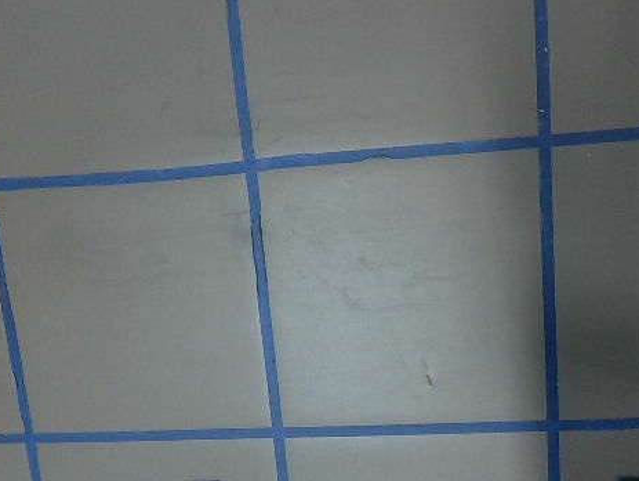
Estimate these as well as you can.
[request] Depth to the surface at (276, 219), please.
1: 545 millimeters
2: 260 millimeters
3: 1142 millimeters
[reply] 1
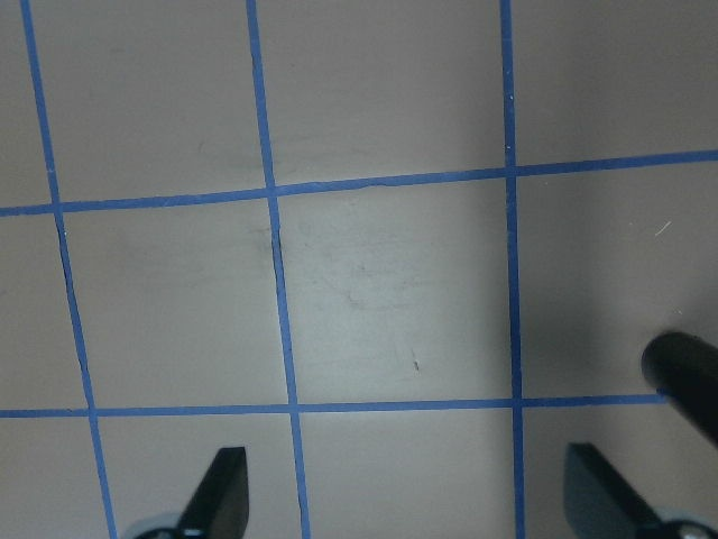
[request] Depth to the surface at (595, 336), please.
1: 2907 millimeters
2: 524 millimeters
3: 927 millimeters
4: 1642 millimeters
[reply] 2
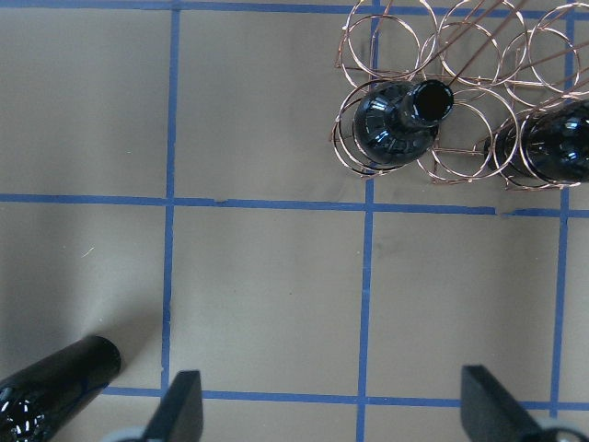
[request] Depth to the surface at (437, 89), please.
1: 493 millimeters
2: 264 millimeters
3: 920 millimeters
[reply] 2
